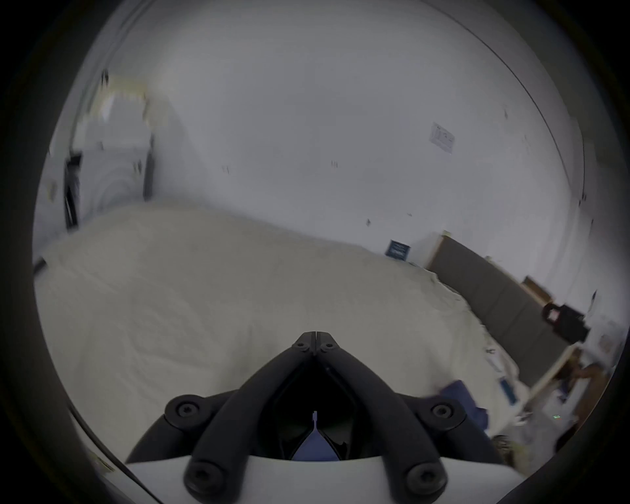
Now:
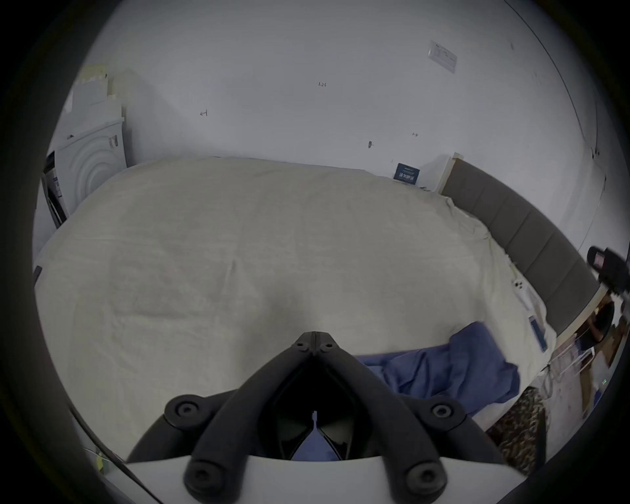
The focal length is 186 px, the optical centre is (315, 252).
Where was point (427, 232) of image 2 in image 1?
[411, 309]
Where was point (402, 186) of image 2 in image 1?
[392, 261]
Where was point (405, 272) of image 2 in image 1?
[389, 346]
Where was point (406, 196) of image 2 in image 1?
[396, 270]
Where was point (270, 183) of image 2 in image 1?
[280, 255]
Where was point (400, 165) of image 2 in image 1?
[392, 242]
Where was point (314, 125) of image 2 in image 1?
[321, 201]
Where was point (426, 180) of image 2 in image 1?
[415, 256]
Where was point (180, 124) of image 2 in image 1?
[201, 172]
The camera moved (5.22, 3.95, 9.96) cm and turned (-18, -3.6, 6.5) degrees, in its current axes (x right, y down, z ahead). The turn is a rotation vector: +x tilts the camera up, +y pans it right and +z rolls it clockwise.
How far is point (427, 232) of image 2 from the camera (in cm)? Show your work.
Same point in image 1: (411, 309)
Lens distortion: too large to triangulate
Depth by eye ≈ 56.0 cm
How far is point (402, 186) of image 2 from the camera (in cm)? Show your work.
Same point in image 1: (392, 261)
Lens distortion: too large to triangulate
Depth by eye ≈ 93.8 cm
